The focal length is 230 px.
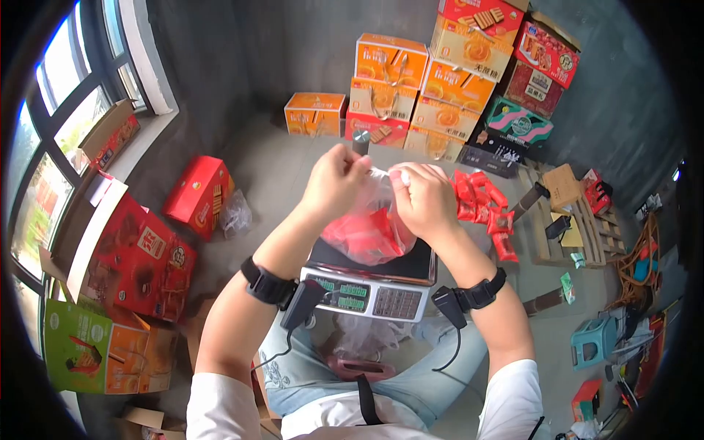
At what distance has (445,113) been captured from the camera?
1.197 meters

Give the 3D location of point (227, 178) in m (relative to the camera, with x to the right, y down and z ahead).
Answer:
(-0.743, -0.220, 1.200)

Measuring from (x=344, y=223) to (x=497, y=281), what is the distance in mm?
263

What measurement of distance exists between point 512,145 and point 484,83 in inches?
22.19

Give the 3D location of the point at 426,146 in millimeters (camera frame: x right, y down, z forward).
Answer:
(523, -470, 1441)

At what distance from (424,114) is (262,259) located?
4.387 ft

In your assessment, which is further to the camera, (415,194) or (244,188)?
(244,188)

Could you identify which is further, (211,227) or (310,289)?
(211,227)

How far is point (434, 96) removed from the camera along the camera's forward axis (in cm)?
111.1

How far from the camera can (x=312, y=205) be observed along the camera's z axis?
0.257 metres

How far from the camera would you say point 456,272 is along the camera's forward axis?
0.900ft

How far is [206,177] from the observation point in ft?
3.319

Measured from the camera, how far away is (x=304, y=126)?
1501mm

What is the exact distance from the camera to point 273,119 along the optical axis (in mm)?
1583

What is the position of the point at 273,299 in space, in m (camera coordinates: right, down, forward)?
(-0.088, 0.096, 0.234)

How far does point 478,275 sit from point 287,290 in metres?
0.247

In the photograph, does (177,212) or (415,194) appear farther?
(177,212)

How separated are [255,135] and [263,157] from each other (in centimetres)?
22.7

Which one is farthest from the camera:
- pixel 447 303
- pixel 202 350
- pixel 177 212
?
pixel 177 212

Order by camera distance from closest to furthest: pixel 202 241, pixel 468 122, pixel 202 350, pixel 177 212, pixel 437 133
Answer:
pixel 202 350, pixel 177 212, pixel 202 241, pixel 468 122, pixel 437 133

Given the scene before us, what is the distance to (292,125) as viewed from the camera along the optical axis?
59.20 inches

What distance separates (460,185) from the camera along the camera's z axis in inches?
27.48

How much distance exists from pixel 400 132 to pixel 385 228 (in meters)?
1.260
